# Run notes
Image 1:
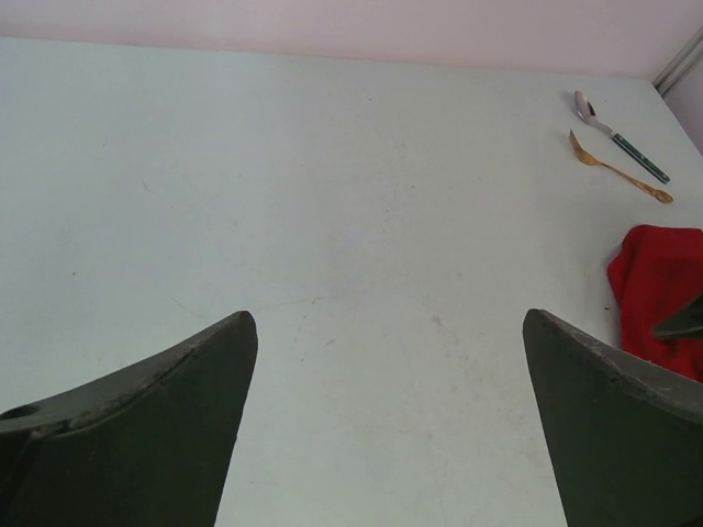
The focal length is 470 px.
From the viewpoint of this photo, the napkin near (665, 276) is 23 inches away.
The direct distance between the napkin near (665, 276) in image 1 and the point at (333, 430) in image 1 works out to 18 inches.
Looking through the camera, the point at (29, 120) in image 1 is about 22 inches away.
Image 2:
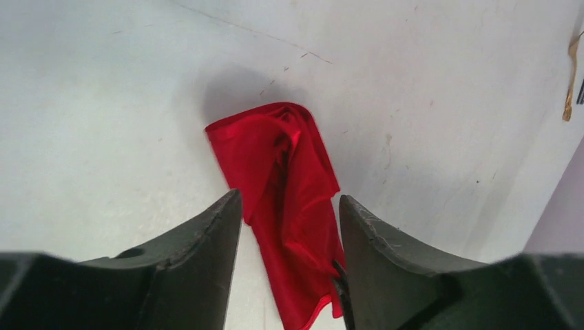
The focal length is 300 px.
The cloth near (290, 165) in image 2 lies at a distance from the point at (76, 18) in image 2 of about 6 inches.
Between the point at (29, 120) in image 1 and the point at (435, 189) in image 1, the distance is 19 inches.
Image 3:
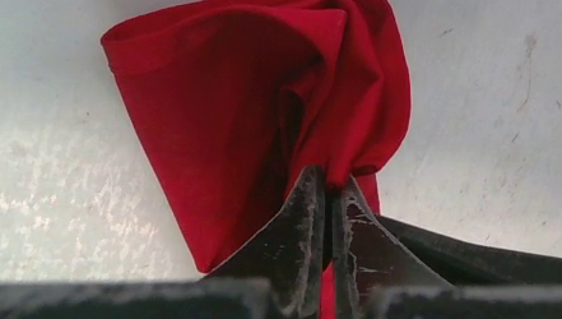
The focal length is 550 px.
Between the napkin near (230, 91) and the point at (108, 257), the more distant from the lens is the point at (108, 257).
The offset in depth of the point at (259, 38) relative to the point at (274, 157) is -1 inch.
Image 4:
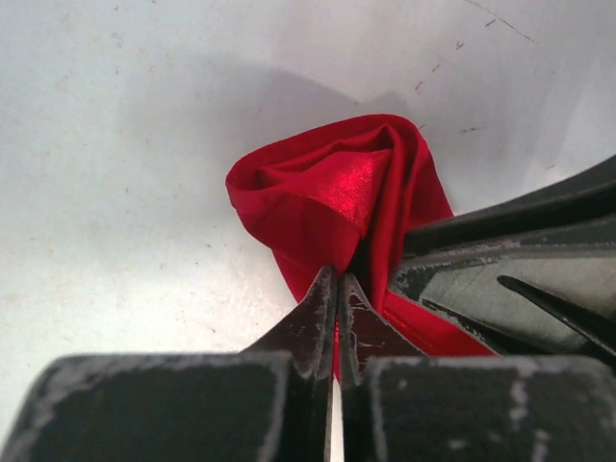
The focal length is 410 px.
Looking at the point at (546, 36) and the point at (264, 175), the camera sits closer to the point at (264, 175).
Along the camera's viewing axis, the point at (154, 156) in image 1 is 22 inches out.
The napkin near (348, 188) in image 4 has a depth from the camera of 5 inches.
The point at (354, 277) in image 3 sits 3 inches from the camera.
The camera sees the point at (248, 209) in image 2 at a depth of 9 inches.
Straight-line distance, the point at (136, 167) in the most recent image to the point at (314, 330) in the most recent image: 4 inches.
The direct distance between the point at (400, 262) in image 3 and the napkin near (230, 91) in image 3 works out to 3 inches.
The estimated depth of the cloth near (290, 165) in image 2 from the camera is 9 inches.
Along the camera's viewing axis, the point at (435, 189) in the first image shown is 24 inches out.
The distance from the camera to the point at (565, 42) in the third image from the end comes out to 18 inches.
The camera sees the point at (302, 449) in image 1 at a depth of 17 inches.
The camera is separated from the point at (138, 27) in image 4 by 6 inches.
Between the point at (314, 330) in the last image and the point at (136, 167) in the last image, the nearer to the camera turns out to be the point at (314, 330) in the last image.
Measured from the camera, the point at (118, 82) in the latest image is 6 inches away.
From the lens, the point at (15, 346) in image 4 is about 6 inches away.
